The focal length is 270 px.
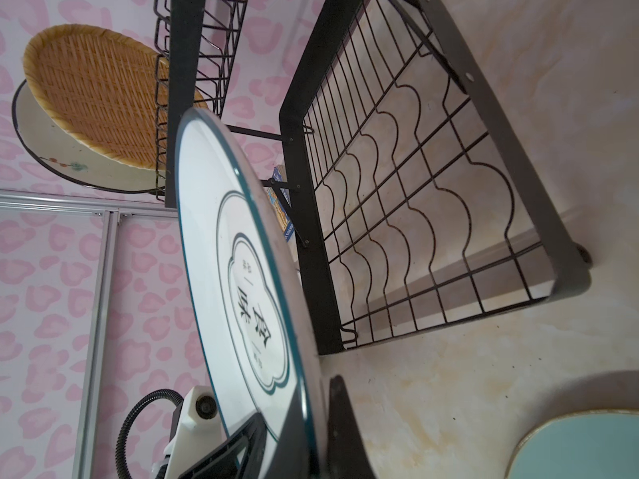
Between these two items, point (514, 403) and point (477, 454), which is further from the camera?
point (477, 454)

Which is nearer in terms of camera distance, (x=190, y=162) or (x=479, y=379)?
(x=190, y=162)

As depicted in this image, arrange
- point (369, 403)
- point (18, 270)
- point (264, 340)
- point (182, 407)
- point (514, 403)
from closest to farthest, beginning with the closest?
point (264, 340), point (514, 403), point (182, 407), point (369, 403), point (18, 270)

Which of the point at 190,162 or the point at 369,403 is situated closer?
the point at 190,162

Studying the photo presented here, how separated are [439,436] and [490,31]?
1.193 feet

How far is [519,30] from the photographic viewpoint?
0.724 feet

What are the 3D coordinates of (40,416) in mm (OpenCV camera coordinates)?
(-590, 351, 557)

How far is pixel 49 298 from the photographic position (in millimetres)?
630

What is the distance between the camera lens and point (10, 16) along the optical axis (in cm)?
37.5

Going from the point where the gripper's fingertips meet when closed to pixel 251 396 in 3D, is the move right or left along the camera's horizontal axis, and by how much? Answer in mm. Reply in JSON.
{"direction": "left", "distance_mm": 44}

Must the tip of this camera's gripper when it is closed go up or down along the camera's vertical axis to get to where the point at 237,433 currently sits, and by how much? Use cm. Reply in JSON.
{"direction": "down", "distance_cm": 6.6}

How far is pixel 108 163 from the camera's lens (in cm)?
30.9

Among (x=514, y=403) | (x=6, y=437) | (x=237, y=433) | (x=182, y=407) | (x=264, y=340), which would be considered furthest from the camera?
(x=6, y=437)

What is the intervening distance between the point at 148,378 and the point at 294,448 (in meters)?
0.784

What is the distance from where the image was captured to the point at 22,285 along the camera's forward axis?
61.7cm

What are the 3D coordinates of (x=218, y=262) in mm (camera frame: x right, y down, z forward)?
(-70, 15, 185)

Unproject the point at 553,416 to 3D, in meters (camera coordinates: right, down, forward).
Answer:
(0.169, 0.120, 0.195)

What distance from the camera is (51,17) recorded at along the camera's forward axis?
0.383 m

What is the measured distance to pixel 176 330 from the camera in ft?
2.391

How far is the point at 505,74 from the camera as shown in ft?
0.751

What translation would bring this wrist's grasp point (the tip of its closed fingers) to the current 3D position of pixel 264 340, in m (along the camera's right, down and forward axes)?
(-0.028, 0.001, 0.052)

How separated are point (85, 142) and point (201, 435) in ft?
0.901

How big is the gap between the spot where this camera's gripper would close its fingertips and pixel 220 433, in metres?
0.200

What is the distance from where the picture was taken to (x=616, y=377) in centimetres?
16.8

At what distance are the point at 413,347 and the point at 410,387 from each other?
4.4 centimetres

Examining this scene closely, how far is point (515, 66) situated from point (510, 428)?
0.909 feet

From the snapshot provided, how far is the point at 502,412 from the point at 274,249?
25.9cm
